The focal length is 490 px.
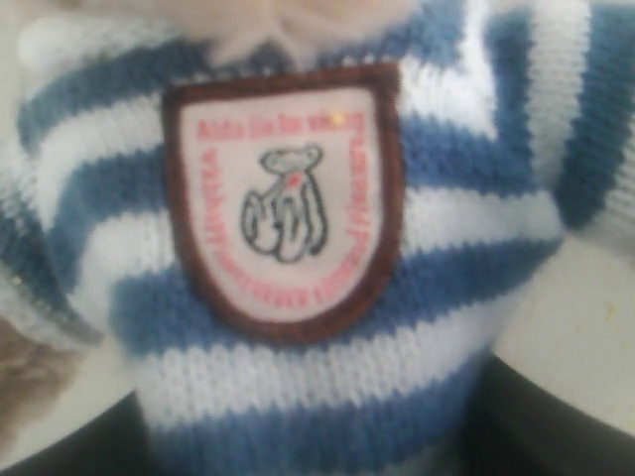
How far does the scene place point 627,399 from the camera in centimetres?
18.7

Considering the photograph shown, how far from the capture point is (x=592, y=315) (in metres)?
0.18

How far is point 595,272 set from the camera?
18.1 centimetres

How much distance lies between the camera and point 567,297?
0.597 feet

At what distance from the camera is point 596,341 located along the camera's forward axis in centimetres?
18.5

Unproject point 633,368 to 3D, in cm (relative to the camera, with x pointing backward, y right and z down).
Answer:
(-18.6, 12.0, 5.7)

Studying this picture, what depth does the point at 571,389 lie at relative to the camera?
0.19m

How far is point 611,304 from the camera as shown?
18.3 centimetres

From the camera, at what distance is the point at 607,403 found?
0.617ft

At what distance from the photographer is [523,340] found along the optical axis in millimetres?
185
